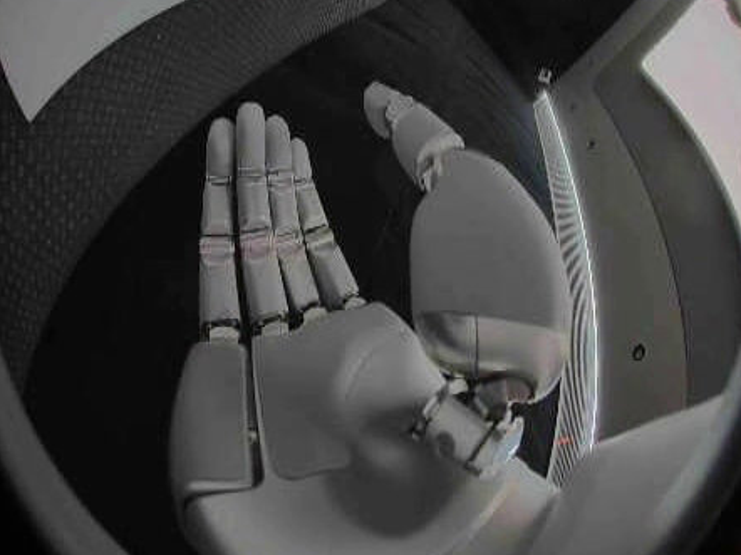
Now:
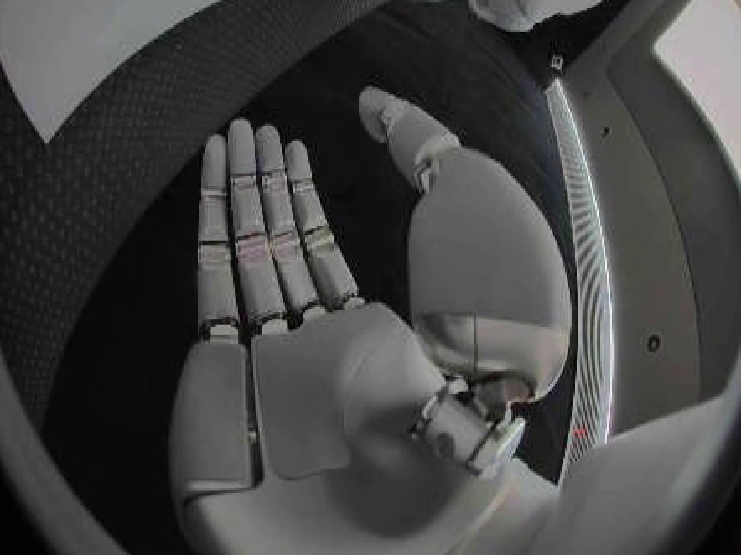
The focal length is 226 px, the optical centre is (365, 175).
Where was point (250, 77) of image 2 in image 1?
[231, 73]
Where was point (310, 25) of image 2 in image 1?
[295, 25]
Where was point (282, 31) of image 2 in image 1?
[265, 28]
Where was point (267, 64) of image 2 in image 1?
[249, 61]
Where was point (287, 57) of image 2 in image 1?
[270, 56]
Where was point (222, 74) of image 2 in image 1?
[202, 67]
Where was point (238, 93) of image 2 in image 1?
[219, 87]
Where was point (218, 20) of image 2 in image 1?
[200, 14]
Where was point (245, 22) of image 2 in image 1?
[227, 17]
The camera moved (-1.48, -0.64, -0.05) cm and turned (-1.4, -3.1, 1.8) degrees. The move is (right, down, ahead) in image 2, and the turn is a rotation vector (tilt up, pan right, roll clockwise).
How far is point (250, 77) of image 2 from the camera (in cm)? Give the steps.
Match in image 1: (231, 73)
Lens distortion: too large to triangulate
Depth by eye: about 26.0 cm
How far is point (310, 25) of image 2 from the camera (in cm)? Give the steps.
Match in image 1: (295, 25)
Lens distortion: too large to triangulate
Depth by eye: about 32.5 cm
